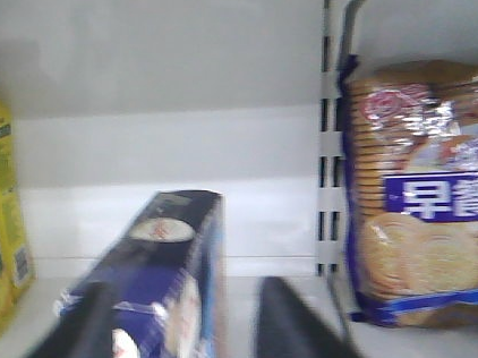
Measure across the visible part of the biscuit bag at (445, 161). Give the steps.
Real size ~ 18.3 cm
Edge pixels: (445, 61), (445, 325)
Apparent size = 325 - 61 = 264 px
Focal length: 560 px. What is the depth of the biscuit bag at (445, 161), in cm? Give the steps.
Depth = focal length * real size / apparent size = 560 * 18.3 / 264 = 38.8 cm
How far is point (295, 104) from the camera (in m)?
0.47
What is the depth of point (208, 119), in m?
0.48
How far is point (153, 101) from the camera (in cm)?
47.7
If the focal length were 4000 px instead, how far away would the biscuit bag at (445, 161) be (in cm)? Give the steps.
Depth = focal length * real size / apparent size = 4000 * 18.3 / 264 = 277.3 cm
